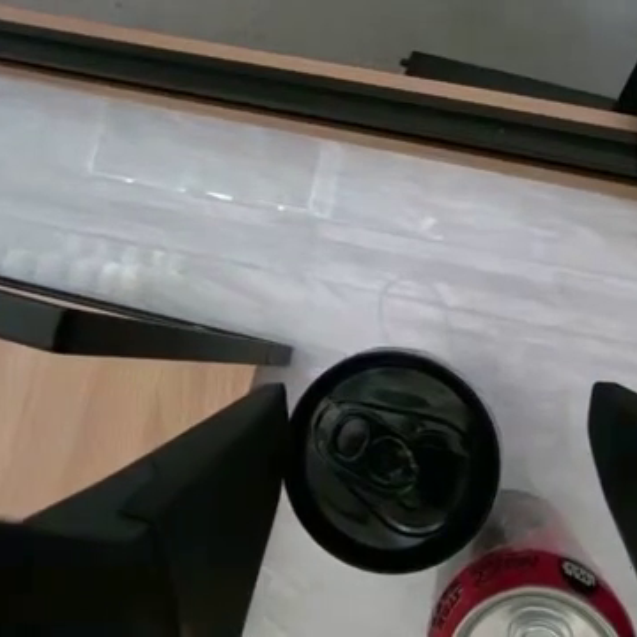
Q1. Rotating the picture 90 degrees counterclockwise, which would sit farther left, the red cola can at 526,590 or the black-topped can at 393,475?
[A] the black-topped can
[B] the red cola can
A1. A

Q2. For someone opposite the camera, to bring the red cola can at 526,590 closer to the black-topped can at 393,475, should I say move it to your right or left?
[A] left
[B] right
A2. B

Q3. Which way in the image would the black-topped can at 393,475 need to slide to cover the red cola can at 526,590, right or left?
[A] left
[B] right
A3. B

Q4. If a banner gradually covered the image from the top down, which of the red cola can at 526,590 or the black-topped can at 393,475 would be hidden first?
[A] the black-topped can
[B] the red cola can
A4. A

